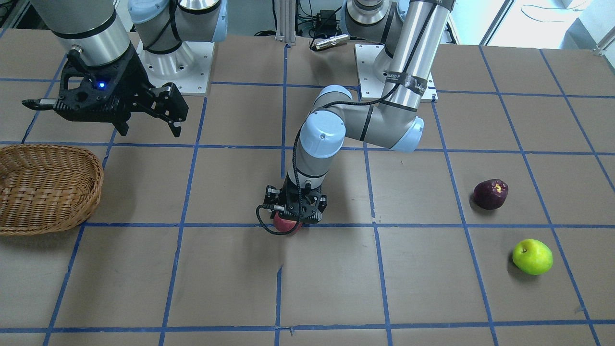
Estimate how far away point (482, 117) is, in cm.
106.0
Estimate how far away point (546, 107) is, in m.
1.096
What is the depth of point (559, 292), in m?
0.800
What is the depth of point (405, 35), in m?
0.613
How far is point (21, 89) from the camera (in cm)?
103.5
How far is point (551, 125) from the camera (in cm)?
105.7
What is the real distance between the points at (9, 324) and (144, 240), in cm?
30.0
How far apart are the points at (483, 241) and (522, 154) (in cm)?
32.8
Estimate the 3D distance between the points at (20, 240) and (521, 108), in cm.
145.7
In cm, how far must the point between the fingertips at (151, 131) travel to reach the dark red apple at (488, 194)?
78.8
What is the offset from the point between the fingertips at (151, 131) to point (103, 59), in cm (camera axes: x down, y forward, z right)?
-6.7, -16.9, 2.1
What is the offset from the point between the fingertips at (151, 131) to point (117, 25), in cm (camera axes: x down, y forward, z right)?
-10.6, -17.2, 3.9
